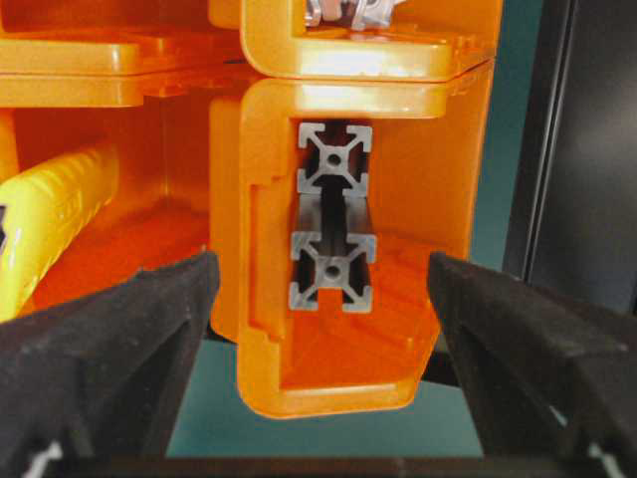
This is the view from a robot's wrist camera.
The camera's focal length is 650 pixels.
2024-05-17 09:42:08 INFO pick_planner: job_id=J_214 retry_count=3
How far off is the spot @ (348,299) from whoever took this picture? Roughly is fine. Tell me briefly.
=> Maybe 155 millimeters.
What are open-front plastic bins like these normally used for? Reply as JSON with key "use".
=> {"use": "storing small parts"}
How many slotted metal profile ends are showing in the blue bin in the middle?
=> The middle bin is orange, not blue, and two slotted profile ends are showing in it.
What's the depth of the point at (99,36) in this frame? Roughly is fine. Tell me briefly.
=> Around 219 millimeters.
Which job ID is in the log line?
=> J_214
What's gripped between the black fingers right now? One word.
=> Nothing
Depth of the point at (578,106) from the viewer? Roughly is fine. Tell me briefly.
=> About 298 millimeters.
